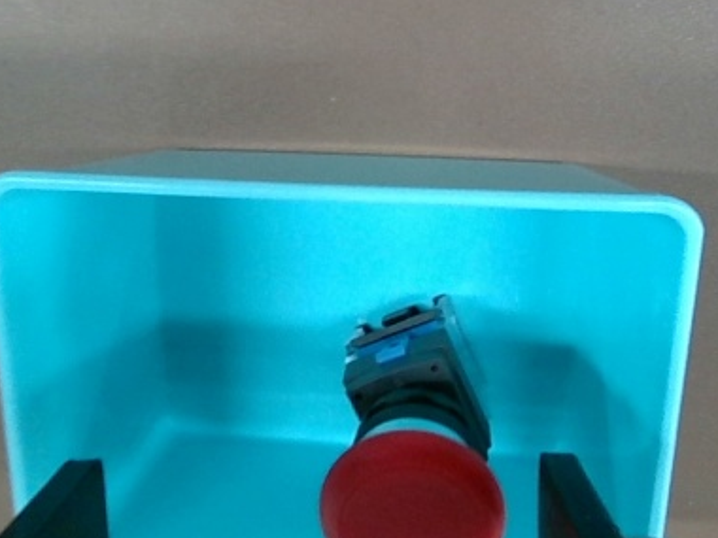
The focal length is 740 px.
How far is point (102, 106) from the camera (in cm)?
21.3
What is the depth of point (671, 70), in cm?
19.8
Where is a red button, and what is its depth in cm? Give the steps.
Position in the image: (410, 499)
Edges: (322, 512), (503, 512)
Size in the image = 503 - 322 = 181 px
Real size ≈ 3.6 cm
Depth = focal length × real size / size in the image = 740 × 3.6 / 181 = 14.7 cm
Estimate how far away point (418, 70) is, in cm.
20.3
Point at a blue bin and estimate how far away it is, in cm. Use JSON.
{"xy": [180, 293], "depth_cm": 22.4}
